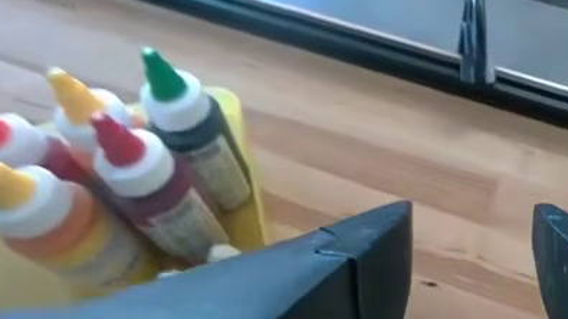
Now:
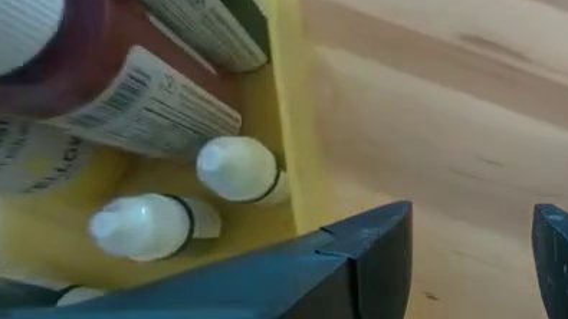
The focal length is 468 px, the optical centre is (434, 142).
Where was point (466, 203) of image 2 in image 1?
hidden
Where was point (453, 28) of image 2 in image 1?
[343, 210]
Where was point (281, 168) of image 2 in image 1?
hidden
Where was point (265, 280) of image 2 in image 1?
on the gripper
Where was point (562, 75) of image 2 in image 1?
hidden
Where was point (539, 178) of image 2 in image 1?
hidden
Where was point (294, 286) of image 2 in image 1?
on the gripper
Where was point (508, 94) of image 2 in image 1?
hidden
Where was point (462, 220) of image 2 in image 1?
out of view
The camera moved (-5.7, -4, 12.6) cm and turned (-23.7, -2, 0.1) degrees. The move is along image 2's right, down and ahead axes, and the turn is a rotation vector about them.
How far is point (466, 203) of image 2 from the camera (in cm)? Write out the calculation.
Same point in image 1: hidden, so can't triangulate
Depth by eye ≈ 16.6 cm
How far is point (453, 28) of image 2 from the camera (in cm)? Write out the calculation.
Same point in image 1: (343, 210)
Lens distortion: small
Corrected for the turn = (343, 210) rotated by (23.7, 2, -0.1) degrees = (358, 13)
Disparity in x = 358 - 453 = -95 px
Pixels from centre = 358 - 434 = -76 px
Depth = (focal length × move right - pixels from centre × move ahead) / disparity = (468 × (-5.7) - (-76) × 12.6) / (-95) = (-2667.6 - (-957.6)) / (-95) = -1710 / (-95) = 18.0 cm
